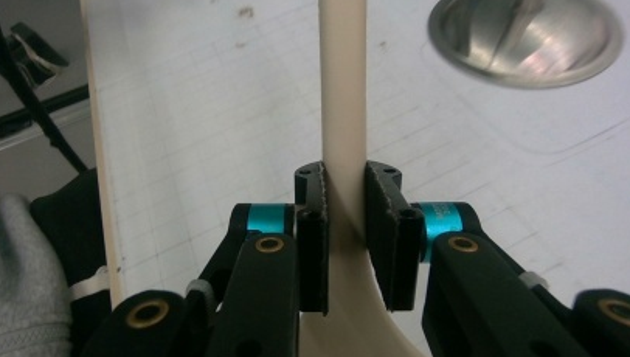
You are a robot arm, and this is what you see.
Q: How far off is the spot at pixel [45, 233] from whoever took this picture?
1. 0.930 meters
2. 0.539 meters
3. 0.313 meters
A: 3. 0.313 meters
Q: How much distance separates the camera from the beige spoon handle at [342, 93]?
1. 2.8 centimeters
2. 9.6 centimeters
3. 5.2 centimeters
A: 2. 9.6 centimeters
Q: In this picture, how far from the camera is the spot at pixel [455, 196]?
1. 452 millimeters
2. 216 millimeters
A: 2. 216 millimeters
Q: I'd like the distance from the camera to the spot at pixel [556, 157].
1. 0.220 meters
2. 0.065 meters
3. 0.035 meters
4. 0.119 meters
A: 1. 0.220 meters
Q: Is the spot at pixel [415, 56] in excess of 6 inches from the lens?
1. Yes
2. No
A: 1. Yes
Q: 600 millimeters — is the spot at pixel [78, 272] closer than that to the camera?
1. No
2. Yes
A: 2. Yes
